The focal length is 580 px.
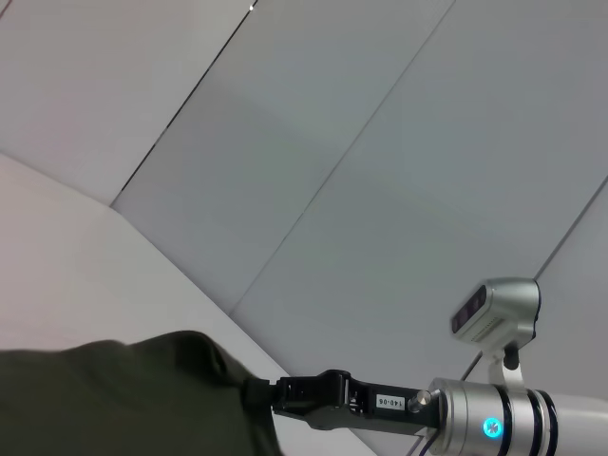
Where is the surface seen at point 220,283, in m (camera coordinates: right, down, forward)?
(-0.142, 0.095, 1.070)

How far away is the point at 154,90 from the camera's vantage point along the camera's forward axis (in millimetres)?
1151

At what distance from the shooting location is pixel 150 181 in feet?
3.94

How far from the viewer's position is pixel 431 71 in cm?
100.0

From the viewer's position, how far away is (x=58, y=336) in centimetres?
50.2

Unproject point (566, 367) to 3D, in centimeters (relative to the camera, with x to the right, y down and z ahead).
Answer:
(36.3, 18.3, 79.0)

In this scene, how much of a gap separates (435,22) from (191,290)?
0.64m

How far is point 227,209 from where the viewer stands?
1.11 metres

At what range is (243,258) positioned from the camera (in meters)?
1.06

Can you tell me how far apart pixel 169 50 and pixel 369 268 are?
0.58m

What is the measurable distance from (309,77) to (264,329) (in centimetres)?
48.0

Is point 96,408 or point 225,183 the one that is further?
point 225,183

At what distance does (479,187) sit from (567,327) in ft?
0.80

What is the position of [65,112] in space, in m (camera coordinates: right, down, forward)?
(-0.417, -0.215, 1.048)

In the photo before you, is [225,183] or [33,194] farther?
[225,183]

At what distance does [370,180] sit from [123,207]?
53.7 cm

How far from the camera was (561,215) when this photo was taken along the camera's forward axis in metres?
0.85

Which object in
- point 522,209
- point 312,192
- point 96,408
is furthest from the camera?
point 312,192

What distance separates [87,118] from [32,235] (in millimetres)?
432

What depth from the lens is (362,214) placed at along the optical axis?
0.98 meters

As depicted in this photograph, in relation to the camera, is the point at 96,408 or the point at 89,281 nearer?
the point at 96,408

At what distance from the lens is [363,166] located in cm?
100.8

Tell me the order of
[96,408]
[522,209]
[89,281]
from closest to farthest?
[96,408] → [89,281] → [522,209]
